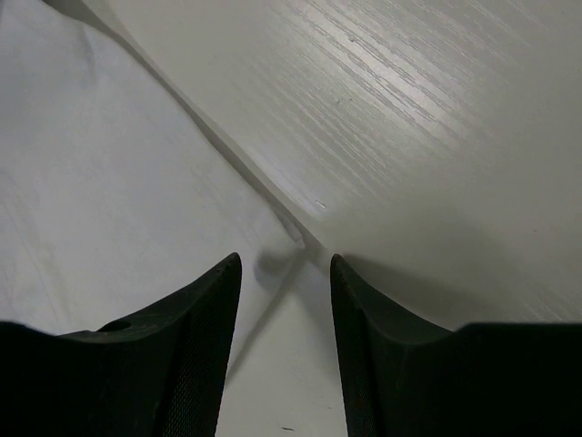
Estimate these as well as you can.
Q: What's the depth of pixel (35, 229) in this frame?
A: Roughly 29.6 centimetres
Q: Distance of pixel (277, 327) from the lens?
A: Roughly 17.5 centimetres
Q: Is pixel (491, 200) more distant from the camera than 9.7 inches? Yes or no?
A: No
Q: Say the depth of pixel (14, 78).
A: Roughly 26.6 centimetres
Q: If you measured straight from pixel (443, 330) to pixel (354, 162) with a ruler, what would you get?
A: Roughly 7.9 centimetres
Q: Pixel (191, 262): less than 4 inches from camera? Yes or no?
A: No
